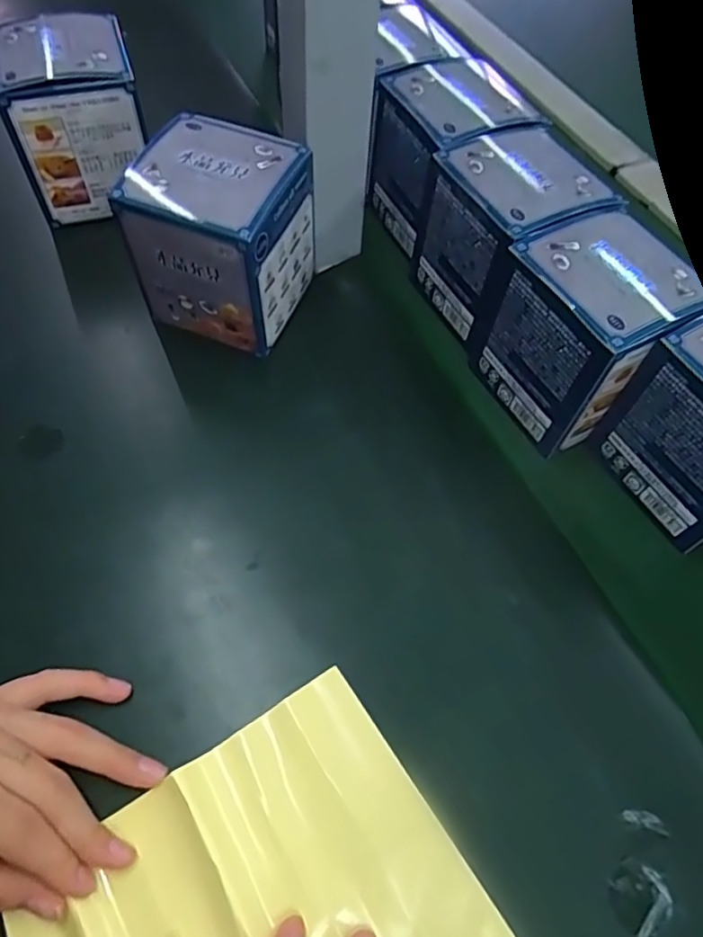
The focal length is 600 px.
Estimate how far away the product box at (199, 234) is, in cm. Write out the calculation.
Endpoints: (213, 118), (213, 340)
True size ≈ 13.0 cm
Apparent size = 340 - 118 = 222 px
Distance = focal length × true size / apparent size = 600 × 13.0 / 222 = 35.1 cm
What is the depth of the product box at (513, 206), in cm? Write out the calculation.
Endpoints: (421, 291), (571, 154)
True size ≈ 12.4 cm
Apparent size = √((571 - 421)² + (291 - 154)²) = 203 px
Distance = focal length × true size / apparent size = 600 × 12.4 / 203 = 36.7 cm
